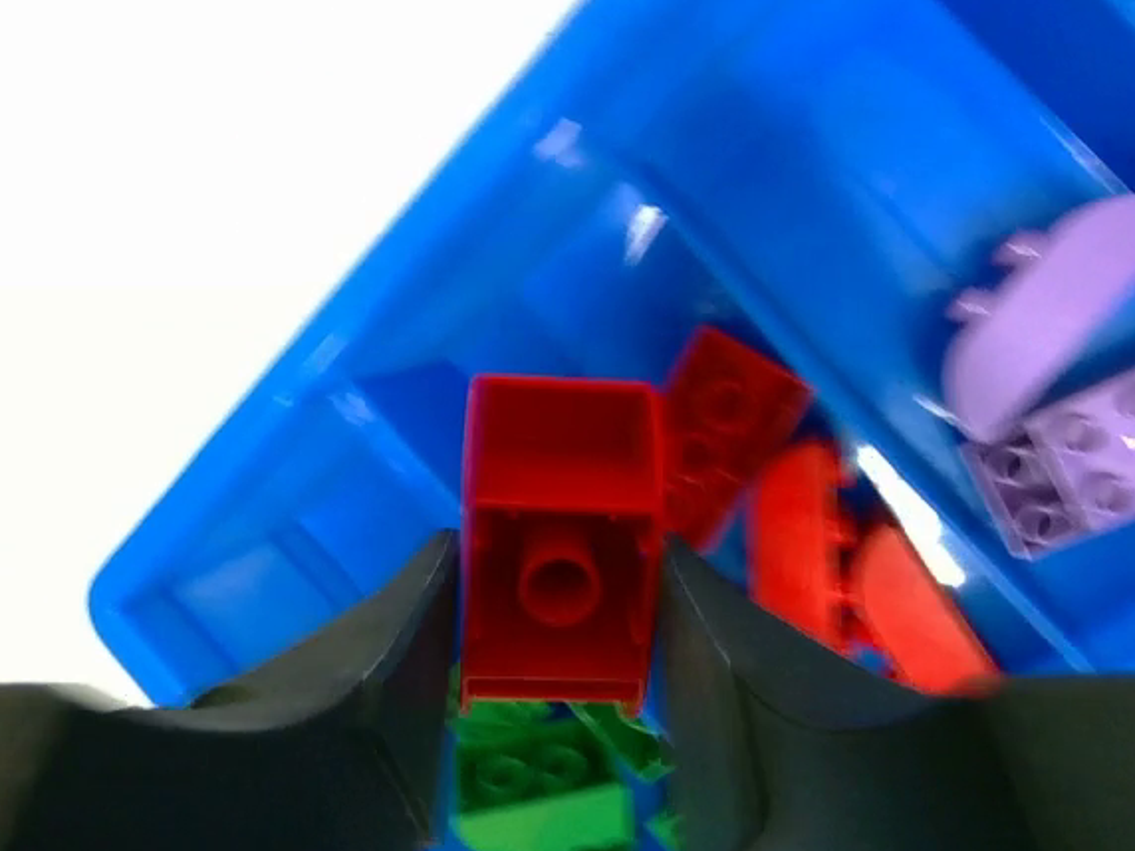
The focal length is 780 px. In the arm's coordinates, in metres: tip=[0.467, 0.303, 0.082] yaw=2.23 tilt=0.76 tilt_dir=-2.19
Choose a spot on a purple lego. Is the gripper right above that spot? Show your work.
Purple lego: pixel (1096, 463)
Where the gripper would land: (555, 547)
Gap right in the image ≈ 0.114 m
Gap up in the image ≈ 0.009 m
Image right, in the arm's axes = (cos(yaw), sin(yaw)) = (cos(2.23), sin(2.23)) = (-0.612, 0.790)
Image up, in the arm's axes = (-sin(yaw), cos(yaw)) = (-0.790, -0.612)
Move = gap right * image right + gap up * image up = 0.114 * (-0.612, 0.790) + 0.009 * (-0.790, -0.612) = (-0.077, 0.085) m
Target = tip + move = (0.467, 0.303) + (-0.077, 0.085) = (0.390, 0.388) m
Length of the move = sqrt((-0.077)^2 + 0.085^2) = 0.115 m
Lined up (within 0.02 m)? 0.115 >= 0.02, so no
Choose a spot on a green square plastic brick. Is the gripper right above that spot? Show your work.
Green square plastic brick: pixel (540, 792)
Where the gripper would land: (555, 547)
Gap right in the image ≈ -0.021 m
Gap up in the image ≈ -0.087 m
Image right, in the arm's axes = (cos(yaw), sin(yaw)) = (cos(2.23), sin(2.23)) = (-0.612, 0.790)
Image up, in the arm's axes = (-sin(yaw), cos(yaw)) = (-0.790, -0.612)
Move = gap right * image right + gap up * image up = -0.021 * (-0.612, 0.790) + (-0.087) * (-0.790, -0.612) = (0.082, 0.037) m
Target = tip + move = (0.467, 0.303) + (0.082, 0.037) = (0.549, 0.340) m
Length of the move = sqrt(0.082^2 + 0.037^2) = 0.090 m
Lined up (within 0.02 m)? 0.090 >= 0.02, so no
